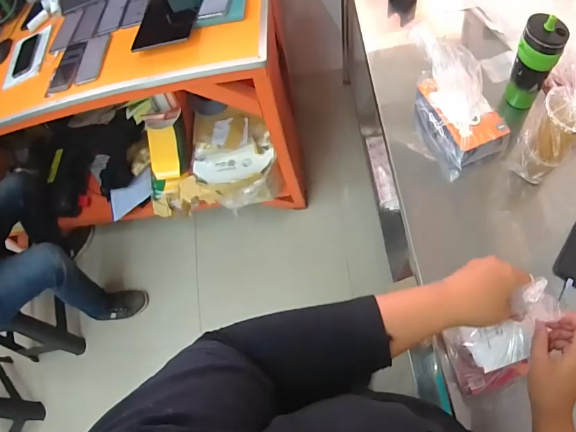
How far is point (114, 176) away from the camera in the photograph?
1583 millimetres

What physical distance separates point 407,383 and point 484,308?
1.036 metres

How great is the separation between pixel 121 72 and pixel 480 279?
0.955 m

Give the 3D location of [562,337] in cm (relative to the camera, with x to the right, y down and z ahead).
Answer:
(33.0, 16.3, 43.4)

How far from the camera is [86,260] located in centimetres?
169.1

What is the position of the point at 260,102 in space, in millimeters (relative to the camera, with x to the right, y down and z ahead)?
(-77, -284, 1058)

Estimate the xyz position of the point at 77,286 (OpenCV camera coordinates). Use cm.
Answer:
(-77.6, 25.9, 139.1)

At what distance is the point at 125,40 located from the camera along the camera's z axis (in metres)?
0.997

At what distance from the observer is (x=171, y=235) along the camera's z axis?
1718mm

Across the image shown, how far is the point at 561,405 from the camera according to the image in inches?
15.00

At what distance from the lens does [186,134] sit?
4.899 feet

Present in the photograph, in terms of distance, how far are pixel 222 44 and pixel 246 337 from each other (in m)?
0.767

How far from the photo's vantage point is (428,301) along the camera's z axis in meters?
0.413

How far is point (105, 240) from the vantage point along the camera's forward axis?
1741 millimetres

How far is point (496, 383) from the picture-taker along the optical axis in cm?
50.5

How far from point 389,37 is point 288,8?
808 millimetres
